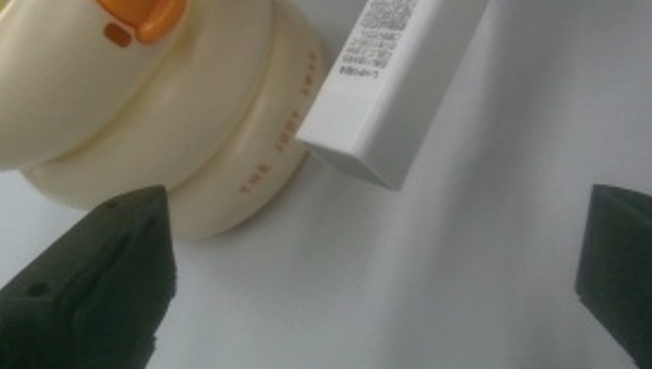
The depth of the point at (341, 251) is 16.1 cm.
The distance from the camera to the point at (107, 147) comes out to 13.5 cm.
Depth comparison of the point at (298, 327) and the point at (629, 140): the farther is the point at (298, 327).
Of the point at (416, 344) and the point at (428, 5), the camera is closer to the point at (428, 5).
